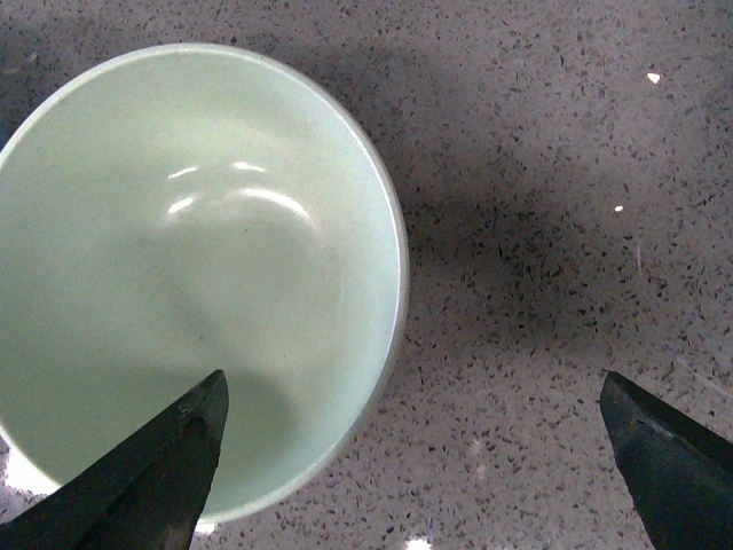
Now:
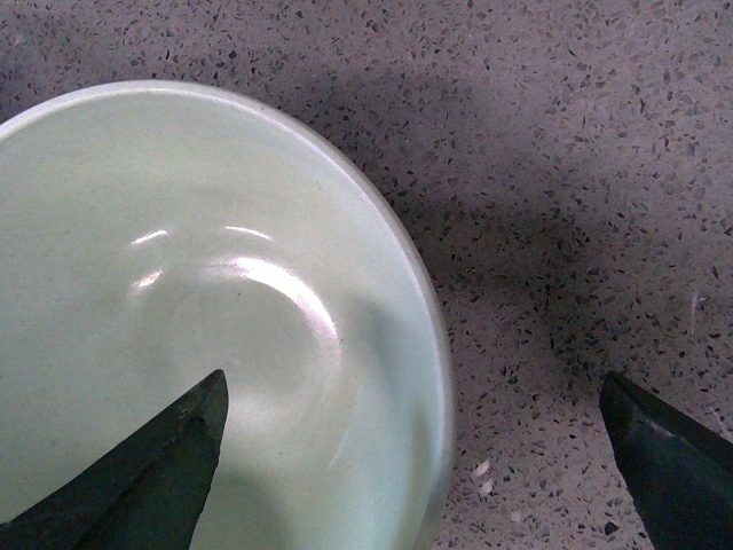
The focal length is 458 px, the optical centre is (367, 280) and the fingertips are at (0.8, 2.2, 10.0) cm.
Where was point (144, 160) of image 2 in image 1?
[172, 111]
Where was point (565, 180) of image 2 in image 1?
[504, 122]
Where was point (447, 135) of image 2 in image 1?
[409, 93]
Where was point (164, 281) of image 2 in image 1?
[186, 214]
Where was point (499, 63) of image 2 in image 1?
[448, 34]
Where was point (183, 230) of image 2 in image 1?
[202, 169]
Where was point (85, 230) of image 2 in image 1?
[124, 174]
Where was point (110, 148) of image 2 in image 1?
[145, 101]
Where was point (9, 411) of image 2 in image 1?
[63, 327]
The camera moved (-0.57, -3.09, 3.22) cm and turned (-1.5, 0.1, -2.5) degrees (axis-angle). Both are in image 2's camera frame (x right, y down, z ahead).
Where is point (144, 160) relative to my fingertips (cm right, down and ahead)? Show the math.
Match in image 1: (172, 111)
Lens distortion: small
Without the rotation = (172, 111) rotated by (1.5, -0.1, 2.5) degrees = (177, 89)
Shift in y = 89 − 160 = -71 px
Pixels from centre = 89 − 280 = -191 px
Depth = (focal length × move down − pixels from centre × move ahead) ÷ shift = (458 × (-3.09) − (-191) × 3.22) ÷ (-71) = (-1415.22 − (-615.02)) ÷ (-71) = -800.2 ÷ (-71) = 11.3 cm
Right of the camera = (x − centre x) × depth ÷ focal length = (144 − 367) × 11.3 ÷ 458 = -5.5 cm
Down from the camera = (y − centre y) × depth ÷ focal length = (160 − 280) × 11.3 ÷ 458 = -3.0 cm
From the fingertips = (right, down, depth) − fingertips = (-5.5, -3.0, 11.3) − (0.8, 2.2, 10.0) = (-6.3, -5.2, 1.3) cm
Would closing now pinch that exact spot? no
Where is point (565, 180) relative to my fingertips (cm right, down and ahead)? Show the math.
Match in image 1: (504, 122)
Lens distortion: small
Without the rotation = (504, 122) rotated by (1.5, -0.1, 2.5) degrees = (511, 115)
Shift in y = 115 − 180 = -65 px
Pixels from centre = 115 − 280 = -165 px
Depth = (focal length × move down − pixels from centre × move ahead) ÷ shift = (458 × (-3.09) − (-165) × 3.22) ÷ (-65) = (-1415.22 − (-531.3)) ÷ (-65) = -883.92 ÷ (-65) = 13.6 cm
Right of the camera = (x − centre x) × depth ÷ focal length = (565 − 367) × 13.6 ÷ 458 = 5.9 cm
Down from the camera = (y − centre y) × depth ÷ focal length = (180 − 280) × 13.6 ÷ 458 = -3.0 cm
From the fingertips = (right, down, depth) − fingertips = (5.9, -3.0, 13.6) − (0.8, 2.2, 10.0) = (5.1, -5.2, 3.6) cm
Would closing now pinch that exact spot? no
